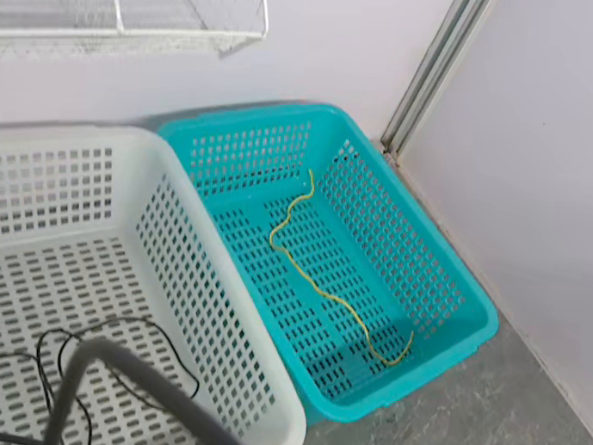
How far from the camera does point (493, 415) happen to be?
0.665m

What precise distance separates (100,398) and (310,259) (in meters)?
0.290

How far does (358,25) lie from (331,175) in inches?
7.07

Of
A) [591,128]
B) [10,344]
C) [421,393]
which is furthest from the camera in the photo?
[591,128]

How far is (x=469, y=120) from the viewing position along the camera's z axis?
855 mm

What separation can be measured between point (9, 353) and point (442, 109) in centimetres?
65.5

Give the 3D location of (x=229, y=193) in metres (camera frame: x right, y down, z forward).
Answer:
(-0.076, -0.031, 0.737)

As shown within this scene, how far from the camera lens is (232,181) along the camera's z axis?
73.1 cm

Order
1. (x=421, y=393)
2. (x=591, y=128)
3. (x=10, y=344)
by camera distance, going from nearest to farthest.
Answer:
(x=10, y=344), (x=421, y=393), (x=591, y=128)

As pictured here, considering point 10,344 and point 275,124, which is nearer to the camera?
point 10,344

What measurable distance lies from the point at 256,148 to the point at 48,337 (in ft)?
1.003

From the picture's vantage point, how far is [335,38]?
753mm

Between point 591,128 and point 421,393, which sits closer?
point 421,393

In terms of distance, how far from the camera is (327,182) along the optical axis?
78.1cm

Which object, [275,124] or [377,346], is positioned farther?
[275,124]

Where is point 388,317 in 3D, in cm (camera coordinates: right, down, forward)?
(11.8, 11.0, 70.4)

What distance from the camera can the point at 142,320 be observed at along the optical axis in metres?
0.591

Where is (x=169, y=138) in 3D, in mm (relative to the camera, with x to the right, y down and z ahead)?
(-125, -79, 635)

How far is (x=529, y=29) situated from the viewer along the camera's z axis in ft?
2.464

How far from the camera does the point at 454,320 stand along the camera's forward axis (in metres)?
0.655

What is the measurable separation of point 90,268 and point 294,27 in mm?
339

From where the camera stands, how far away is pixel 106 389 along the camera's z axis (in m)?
0.539

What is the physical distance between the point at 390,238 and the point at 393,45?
26.9cm
